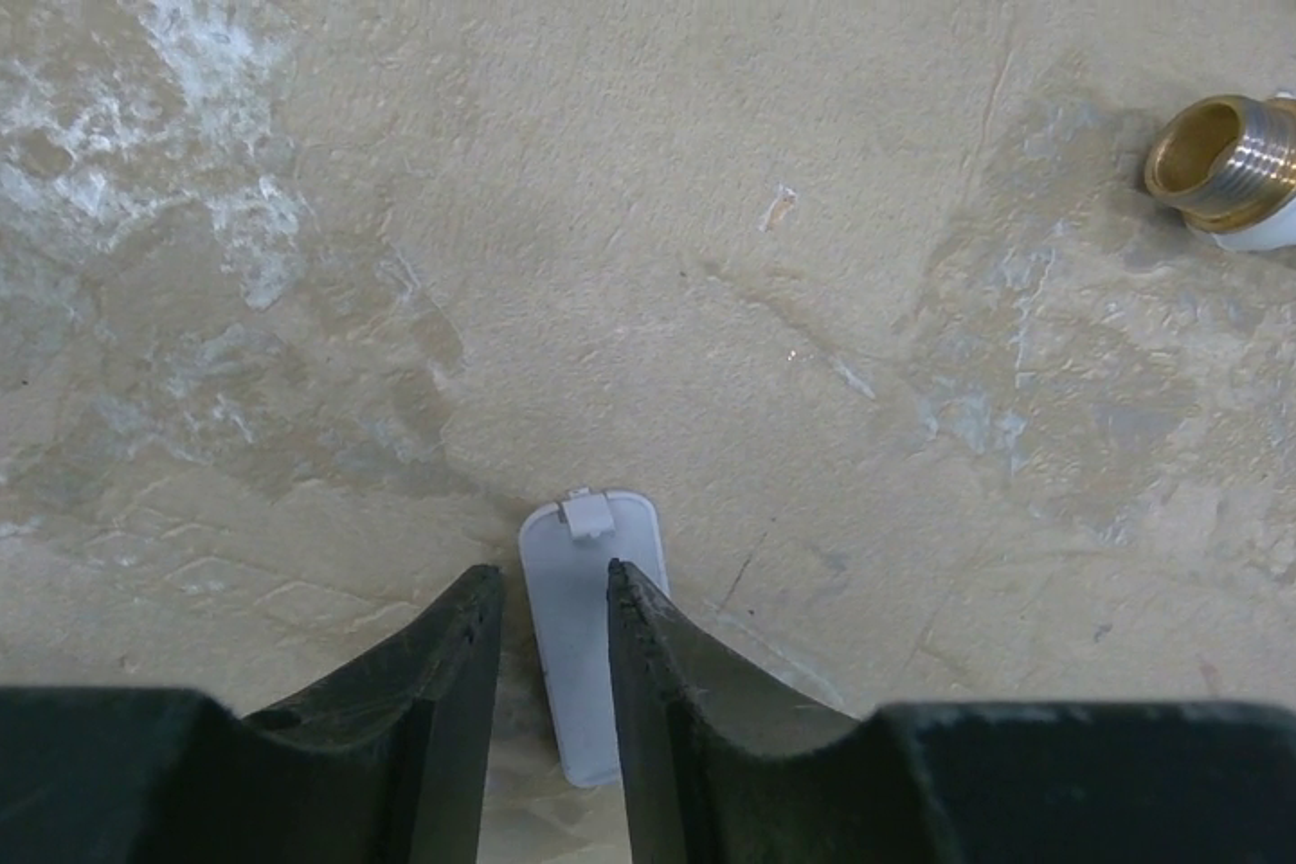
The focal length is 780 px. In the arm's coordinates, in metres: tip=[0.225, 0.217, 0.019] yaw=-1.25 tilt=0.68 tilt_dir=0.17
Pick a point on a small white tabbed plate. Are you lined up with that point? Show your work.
Small white tabbed plate: at (573, 666)
Where the gripper would land if lowered straight down: (545, 573)
Gap right in the image ≈ 0.006 m
Gap up in the image ≈ -0.020 m
Image right, in the arm's axes = (cos(yaw), sin(yaw)) = (cos(-1.25), sin(-1.25)) = (0.315, -0.949)
Image up, in the arm's axes = (-sin(yaw), cos(yaw)) = (0.949, 0.315)
Move = gap right × image right + gap up × image up = 0.006 × (0.315, -0.949) + (-0.020) × (0.949, 0.315) = (-0.017, -0.012) m
New position = tip + move = (0.225, 0.217) + (-0.017, -0.012) = (0.208, 0.205) m
Distance to move = √((-0.017)² + (-0.012)²) = 0.021 m
Lined up (within 0.02 m)? 0.021 ≥ 0.02, so no
